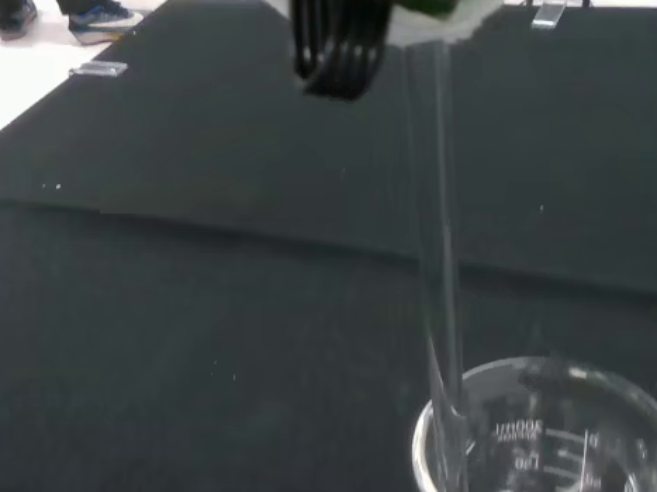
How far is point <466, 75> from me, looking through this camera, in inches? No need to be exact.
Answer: 24
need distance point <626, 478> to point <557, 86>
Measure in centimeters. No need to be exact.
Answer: 38
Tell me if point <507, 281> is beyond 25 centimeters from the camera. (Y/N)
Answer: Y.
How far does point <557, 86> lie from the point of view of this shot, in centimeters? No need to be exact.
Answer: 58
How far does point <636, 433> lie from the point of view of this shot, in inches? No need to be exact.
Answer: 9
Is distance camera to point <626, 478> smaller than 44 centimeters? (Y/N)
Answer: Y.
